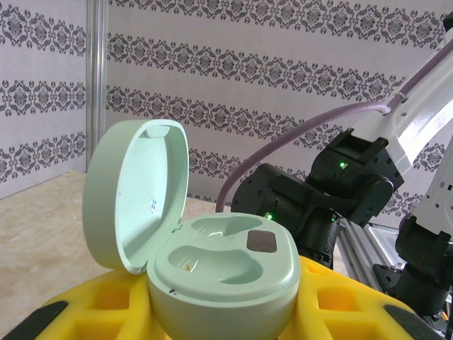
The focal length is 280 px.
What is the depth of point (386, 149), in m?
0.276
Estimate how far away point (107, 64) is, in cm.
75.7
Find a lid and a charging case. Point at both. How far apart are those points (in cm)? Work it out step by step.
Lid: pixel (137, 176), depth ~ 8.3 cm
Charging case: pixel (222, 270), depth ~ 7.3 cm
Offset in the image plane ~ 3.5 cm
Depth offset = 8.3 - 7.3 = 1.0 cm
Total distance = sqrt(offset in the image plane**2 + depth offset**2) = sqrt(3.5**2 + 1.0**2) = 3.6 cm
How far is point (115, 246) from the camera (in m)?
0.062
